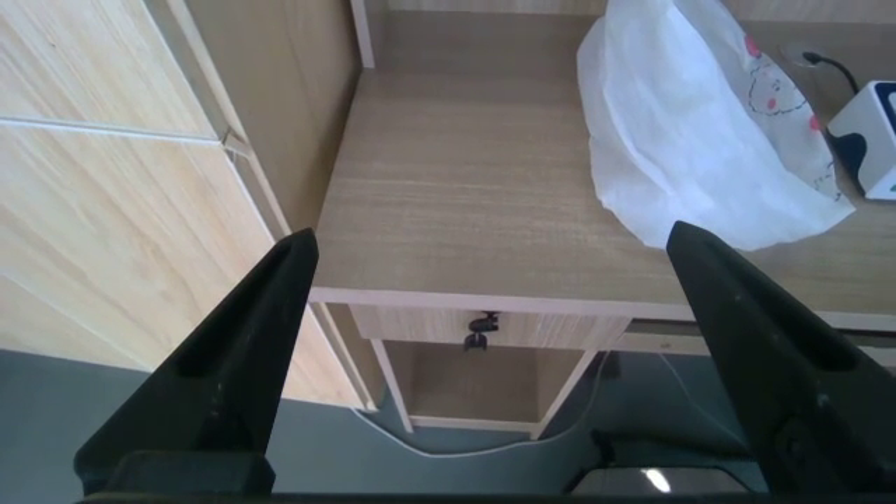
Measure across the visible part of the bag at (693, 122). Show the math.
Physical size: about 21.6 cm
Edge pixels: (590, 138), (810, 106)
Apparent size = sqrt((810 - 590)^2 + (138 - 106)^2) = 222 px
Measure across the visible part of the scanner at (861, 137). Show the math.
Physical size: about 10.6 cm
Edge pixels: (861, 88), (861, 192)
Apparent size = 192 - 88 = 104 px
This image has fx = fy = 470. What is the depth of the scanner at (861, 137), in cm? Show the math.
Distance = focal length * physical size / apparent size = 470 * 10.6 / 104 = 47.9 cm
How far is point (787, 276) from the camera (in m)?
0.414
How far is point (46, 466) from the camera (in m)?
1.000
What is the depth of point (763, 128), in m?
0.488
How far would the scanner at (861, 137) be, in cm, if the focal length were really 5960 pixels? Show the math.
Distance = focal length * physical size / apparent size = 5960 * 10.6 / 104 = 607.5 cm
